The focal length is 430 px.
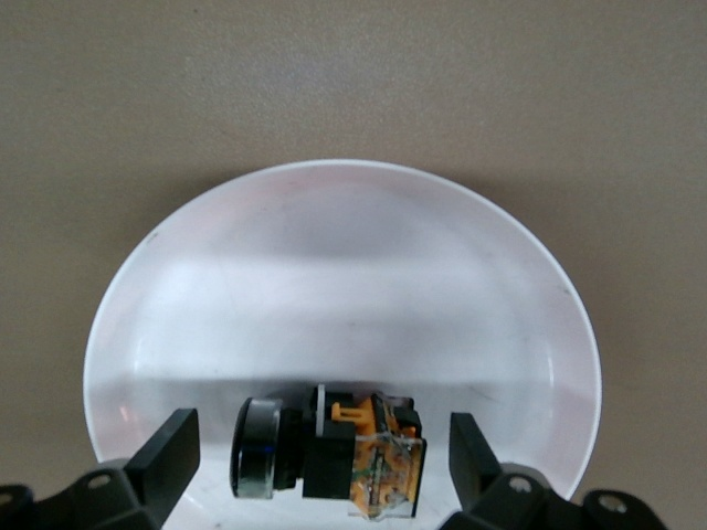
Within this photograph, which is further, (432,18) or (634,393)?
(634,393)

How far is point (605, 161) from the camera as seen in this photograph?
14.9cm

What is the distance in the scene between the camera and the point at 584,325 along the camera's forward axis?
143 mm

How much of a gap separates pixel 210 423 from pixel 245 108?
0.123 metres

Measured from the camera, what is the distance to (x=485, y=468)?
11.4cm

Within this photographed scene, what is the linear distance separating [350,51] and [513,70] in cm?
5.4

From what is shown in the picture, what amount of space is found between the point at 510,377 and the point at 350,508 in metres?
0.078

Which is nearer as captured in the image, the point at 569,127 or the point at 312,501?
the point at 569,127

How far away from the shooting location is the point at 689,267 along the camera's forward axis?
158 mm

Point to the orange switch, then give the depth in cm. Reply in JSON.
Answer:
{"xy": [333, 457], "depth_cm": 14.7}

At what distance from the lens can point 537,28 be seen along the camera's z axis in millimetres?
138

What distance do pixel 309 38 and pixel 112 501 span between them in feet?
0.468

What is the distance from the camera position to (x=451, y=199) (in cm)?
13.9

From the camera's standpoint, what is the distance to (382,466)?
0.148 m

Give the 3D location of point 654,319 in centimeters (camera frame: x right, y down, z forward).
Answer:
(11.5, 2.0, 16.3)

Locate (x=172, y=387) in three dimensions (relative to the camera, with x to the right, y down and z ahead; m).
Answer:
(-0.072, 0.048, 0.168)

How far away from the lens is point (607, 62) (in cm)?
14.0
